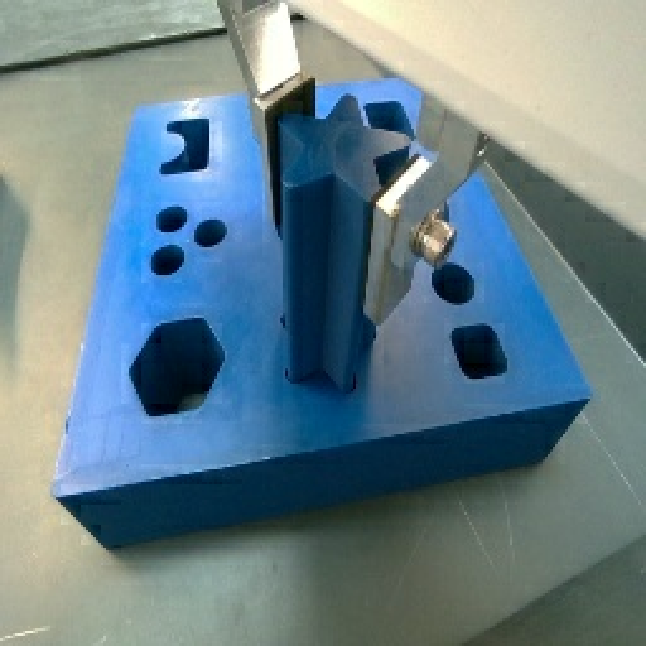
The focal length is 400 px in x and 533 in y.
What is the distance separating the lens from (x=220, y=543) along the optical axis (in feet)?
0.625

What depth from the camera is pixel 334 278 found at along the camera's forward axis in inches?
5.36

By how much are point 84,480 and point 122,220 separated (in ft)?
0.398

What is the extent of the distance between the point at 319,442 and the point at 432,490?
0.078m

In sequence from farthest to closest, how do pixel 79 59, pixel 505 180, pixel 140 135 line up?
1. pixel 79 59
2. pixel 505 180
3. pixel 140 135

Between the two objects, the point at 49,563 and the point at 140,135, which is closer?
the point at 49,563

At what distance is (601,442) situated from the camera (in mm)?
214

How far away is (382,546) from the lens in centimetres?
19.0

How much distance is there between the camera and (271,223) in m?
0.227

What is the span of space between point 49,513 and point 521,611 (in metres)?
0.230

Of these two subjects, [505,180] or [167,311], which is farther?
[505,180]

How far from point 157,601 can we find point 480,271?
199 mm

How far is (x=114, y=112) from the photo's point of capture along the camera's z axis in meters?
0.389

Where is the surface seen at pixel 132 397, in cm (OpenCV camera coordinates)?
(-8.0, 2.5, 17.2)

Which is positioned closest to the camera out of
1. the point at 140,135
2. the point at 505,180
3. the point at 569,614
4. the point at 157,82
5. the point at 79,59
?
the point at 569,614

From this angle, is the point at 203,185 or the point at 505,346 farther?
the point at 203,185

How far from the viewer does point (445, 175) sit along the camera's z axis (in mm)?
103

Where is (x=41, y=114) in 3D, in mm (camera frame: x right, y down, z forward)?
(-273, -156, 389)

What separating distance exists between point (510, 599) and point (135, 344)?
0.641 feet

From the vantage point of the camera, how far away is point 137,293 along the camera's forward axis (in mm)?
202

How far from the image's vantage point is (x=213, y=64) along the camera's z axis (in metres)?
0.435

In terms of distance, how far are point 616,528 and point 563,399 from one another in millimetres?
69

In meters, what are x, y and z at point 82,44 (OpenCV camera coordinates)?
(-0.264, -0.237, 0.441)
